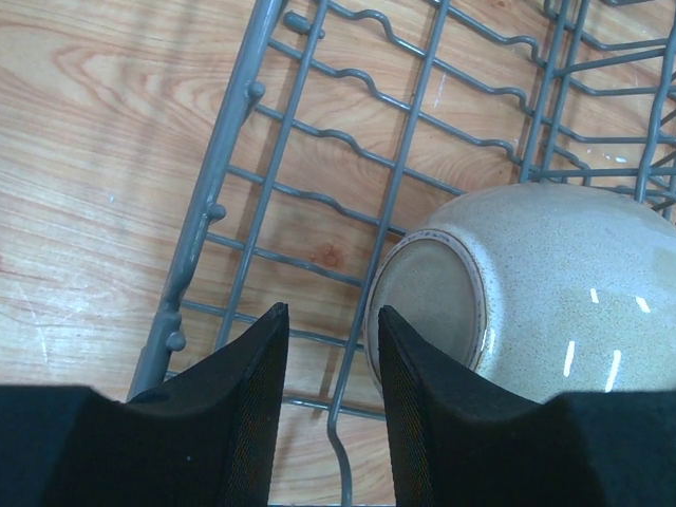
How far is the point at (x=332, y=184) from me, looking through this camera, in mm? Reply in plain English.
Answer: The point at (x=332, y=184) sits 212 mm from the camera.
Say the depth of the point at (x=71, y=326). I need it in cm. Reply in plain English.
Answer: Measured from the camera, the point at (x=71, y=326) is 17.4 cm away.
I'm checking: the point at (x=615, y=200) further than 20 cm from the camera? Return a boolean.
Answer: false
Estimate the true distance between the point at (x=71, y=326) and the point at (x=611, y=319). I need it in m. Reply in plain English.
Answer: The 3D distance between the point at (x=71, y=326) and the point at (x=611, y=319) comes to 0.182 m.
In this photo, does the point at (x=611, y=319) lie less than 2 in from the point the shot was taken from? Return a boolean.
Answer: false
